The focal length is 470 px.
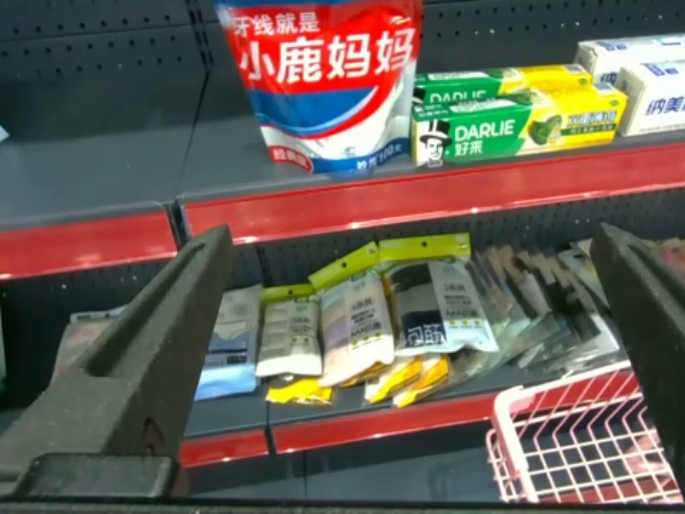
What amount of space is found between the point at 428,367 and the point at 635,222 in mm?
574

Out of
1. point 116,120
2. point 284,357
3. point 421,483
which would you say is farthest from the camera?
point 421,483

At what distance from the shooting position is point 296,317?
79.5 centimetres

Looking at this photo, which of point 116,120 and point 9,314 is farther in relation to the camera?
point 9,314

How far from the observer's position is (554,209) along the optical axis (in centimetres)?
86.6

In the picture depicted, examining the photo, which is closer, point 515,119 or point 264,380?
point 515,119

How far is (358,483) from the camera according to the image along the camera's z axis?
996 mm

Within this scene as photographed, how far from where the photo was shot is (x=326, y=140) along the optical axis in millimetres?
385

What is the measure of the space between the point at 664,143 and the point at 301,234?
343 millimetres

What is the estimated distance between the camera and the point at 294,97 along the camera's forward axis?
364 mm

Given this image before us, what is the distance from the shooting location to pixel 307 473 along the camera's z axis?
101.3 centimetres

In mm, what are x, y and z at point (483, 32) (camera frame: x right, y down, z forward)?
(189, -303, 623)

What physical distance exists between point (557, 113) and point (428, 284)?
1.276 feet

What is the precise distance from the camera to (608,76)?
17.66 inches

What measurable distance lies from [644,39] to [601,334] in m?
0.472

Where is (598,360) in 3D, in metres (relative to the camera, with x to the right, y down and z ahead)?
(0.415, 0.168, 0.737)

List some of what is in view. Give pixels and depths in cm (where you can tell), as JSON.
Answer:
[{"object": "red pouch", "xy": [326, 86], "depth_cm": 35.9}, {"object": "pink cart", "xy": [590, 427]}]

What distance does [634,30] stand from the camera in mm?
635
